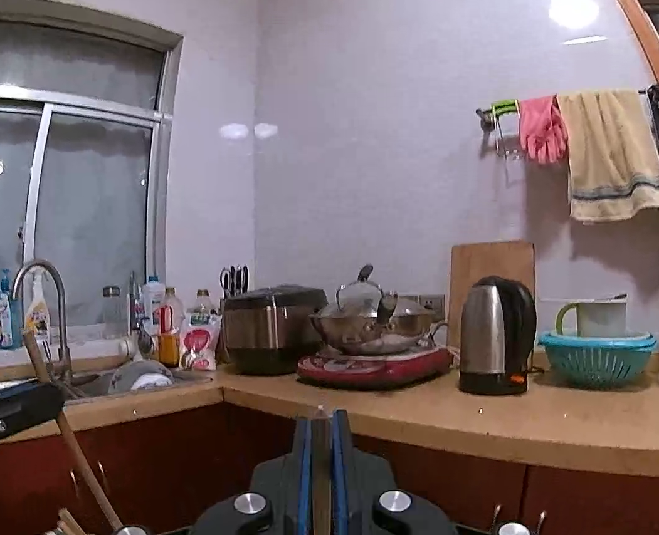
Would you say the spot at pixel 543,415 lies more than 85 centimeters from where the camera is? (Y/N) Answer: N
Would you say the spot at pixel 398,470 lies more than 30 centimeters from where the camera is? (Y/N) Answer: Y
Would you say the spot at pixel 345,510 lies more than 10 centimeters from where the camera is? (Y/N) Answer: N
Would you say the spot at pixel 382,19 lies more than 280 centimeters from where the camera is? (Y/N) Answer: N
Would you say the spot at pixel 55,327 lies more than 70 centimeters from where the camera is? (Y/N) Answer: Y
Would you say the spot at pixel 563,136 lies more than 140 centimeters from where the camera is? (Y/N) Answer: N
